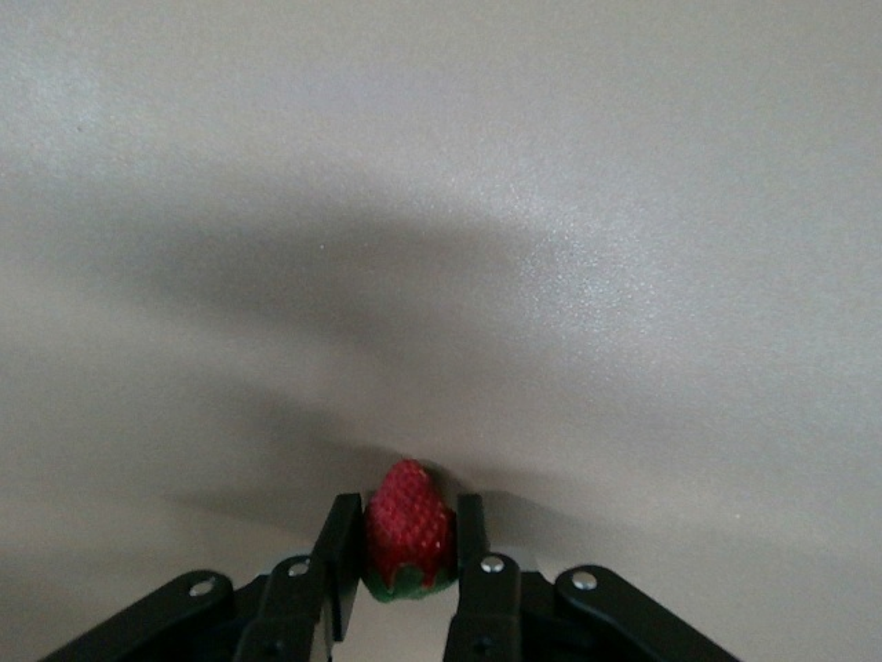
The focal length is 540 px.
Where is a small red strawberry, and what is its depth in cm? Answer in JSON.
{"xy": [408, 523], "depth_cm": 13.9}
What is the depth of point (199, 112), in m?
0.145
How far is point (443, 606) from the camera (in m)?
0.166
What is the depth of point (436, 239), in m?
0.150
